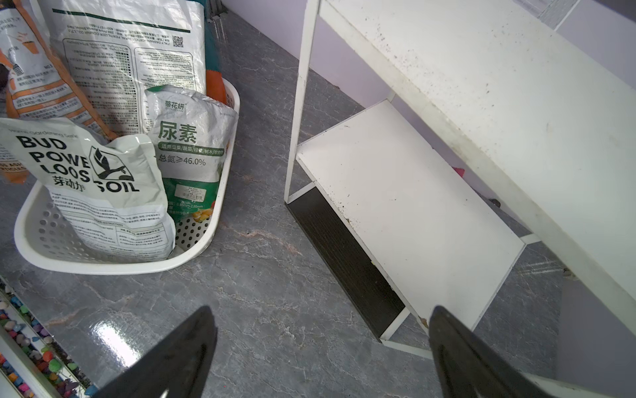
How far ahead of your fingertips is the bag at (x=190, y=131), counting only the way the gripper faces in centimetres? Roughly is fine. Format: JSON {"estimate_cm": 24}
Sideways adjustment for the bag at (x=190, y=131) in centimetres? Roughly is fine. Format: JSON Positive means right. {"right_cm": -18}
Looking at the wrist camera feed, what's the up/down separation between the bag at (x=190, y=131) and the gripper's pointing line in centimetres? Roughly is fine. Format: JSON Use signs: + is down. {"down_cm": -2}
